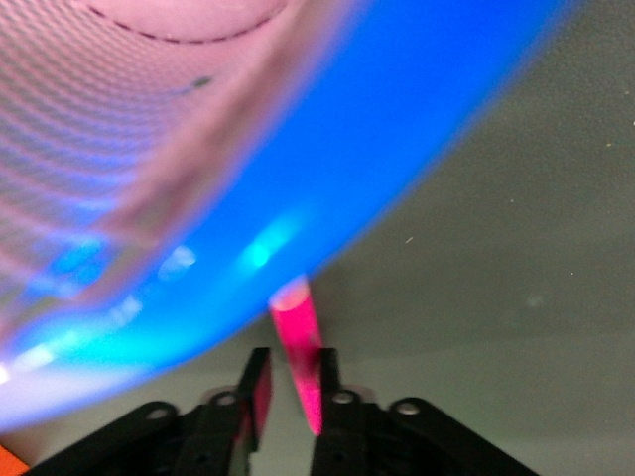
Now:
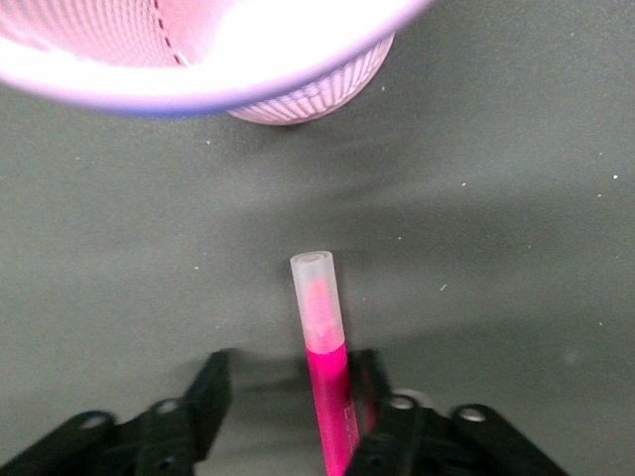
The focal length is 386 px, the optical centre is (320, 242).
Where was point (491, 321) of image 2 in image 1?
[458, 271]
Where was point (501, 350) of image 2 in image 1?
[464, 295]
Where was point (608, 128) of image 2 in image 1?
out of view
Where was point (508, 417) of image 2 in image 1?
[463, 346]
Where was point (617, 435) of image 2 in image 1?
[560, 357]
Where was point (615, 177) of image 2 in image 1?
[634, 123]
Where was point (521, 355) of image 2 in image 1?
[484, 299]
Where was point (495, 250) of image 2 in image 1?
[472, 203]
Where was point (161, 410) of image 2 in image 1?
on the gripper
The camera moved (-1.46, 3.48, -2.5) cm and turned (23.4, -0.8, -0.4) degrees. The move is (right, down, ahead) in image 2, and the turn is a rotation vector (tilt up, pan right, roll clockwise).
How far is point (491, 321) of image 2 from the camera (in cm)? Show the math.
Same point in image 1: (458, 271)
Lens distortion: small
With the camera's turn undone = (458, 271) rotated by (-23.4, 0.8, 0.4) degrees = (481, 447)
Disparity in y = 447 - 321 = 126 px
Pixels from centre = 447 - 242 = 205 px
Depth = (focal length · move down - pixels from centre · move ahead) / disparity = (386 · 3.48 - 205 · (-2.5)) / 126 = (1343.28 - (-512.5)) / 126 = 1855.78 / 126 = 14.7 cm
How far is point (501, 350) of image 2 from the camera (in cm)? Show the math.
Same point in image 1: (464, 295)
Lens distortion: small
With the camera's turn undone = (464, 295) rotated by (-23.4, 0.8, 0.4) degrees = (493, 478)
Disparity in y = 478 - 350 = 128 px
Pixels from centre = 478 - 242 = 236 px
Depth = (focal length · move down - pixels from centre · move ahead) / disparity = (386 · 3.48 - 236 · (-2.5)) / 128 = (1343.28 - (-590)) / 128 = 1933.28 / 128 = 15.1 cm
